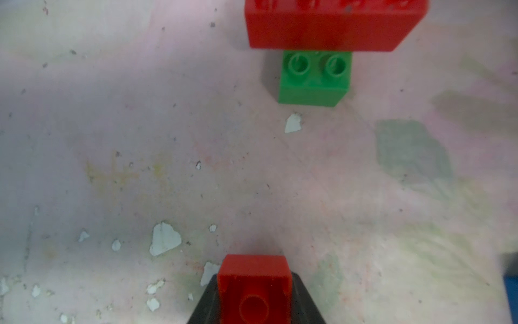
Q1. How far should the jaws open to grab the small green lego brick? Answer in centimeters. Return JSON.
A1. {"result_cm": 2.9}

